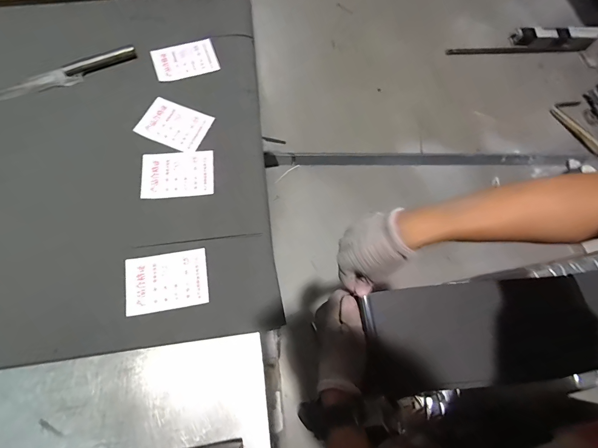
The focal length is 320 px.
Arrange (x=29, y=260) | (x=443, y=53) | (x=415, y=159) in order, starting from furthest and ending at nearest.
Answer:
(x=443, y=53) → (x=415, y=159) → (x=29, y=260)

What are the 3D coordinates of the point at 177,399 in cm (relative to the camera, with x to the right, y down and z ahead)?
(-16.8, 24.2, 44.4)

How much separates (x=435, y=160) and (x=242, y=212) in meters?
1.332

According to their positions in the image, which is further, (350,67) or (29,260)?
(350,67)

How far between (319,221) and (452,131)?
101.6 cm

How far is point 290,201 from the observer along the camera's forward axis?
1.501 meters

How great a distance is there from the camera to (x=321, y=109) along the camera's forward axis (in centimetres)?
183.1

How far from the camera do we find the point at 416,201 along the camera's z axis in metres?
1.617

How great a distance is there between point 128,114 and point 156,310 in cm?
30.7

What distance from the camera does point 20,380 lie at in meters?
0.437

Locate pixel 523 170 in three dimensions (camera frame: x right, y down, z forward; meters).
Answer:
(1.112, -0.264, 1.595)

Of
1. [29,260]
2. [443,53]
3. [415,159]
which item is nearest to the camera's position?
[29,260]

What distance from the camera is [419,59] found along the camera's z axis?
1803mm

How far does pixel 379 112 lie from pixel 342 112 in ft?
0.689

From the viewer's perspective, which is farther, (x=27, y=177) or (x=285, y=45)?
(x=285, y=45)

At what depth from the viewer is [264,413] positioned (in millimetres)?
446

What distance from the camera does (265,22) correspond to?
5.941 feet

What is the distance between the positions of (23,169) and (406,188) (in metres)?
1.470

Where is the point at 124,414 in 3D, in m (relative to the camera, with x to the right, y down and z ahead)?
(-0.236, 0.258, 0.435)

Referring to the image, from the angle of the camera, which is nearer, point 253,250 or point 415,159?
point 253,250

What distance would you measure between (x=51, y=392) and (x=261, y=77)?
5.963ft

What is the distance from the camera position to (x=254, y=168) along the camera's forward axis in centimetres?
50.1

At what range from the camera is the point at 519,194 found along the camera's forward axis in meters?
0.329
